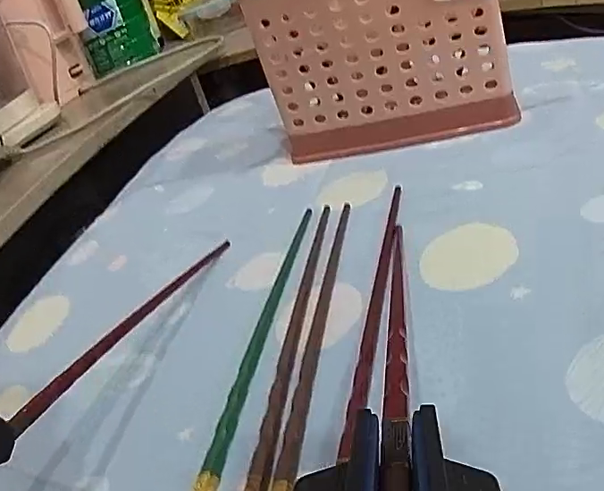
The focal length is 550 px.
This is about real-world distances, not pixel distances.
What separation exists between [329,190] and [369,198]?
38 mm

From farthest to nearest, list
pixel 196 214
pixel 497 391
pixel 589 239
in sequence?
pixel 196 214 → pixel 589 239 → pixel 497 391

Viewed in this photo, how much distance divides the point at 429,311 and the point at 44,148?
20.11 inches

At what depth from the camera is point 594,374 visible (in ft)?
0.625

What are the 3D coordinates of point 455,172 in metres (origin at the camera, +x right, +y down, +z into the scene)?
(0.099, -0.049, 0.353)

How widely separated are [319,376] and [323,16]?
0.255 meters

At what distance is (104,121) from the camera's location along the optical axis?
0.563m

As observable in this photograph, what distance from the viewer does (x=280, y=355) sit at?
26.6 centimetres

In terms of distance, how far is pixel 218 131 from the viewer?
23.44 inches

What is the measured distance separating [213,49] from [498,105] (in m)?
0.465

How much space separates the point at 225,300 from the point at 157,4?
3.121 ft

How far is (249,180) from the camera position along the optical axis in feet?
1.490

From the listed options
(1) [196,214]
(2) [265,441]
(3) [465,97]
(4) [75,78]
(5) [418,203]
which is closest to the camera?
(2) [265,441]

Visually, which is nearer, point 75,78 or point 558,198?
point 558,198

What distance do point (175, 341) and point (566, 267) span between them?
0.702 feet

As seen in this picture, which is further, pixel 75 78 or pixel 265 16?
pixel 75 78

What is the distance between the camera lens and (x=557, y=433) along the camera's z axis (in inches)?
6.97

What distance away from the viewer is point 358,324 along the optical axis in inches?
10.44

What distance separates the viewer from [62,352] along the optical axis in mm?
344

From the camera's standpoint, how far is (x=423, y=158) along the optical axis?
1.250ft

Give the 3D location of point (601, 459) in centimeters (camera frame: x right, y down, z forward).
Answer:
(10.2, 7.4, 16.1)

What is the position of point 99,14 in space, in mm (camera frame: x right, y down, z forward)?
(-345, -379, 817)

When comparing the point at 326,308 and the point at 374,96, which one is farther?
the point at 374,96
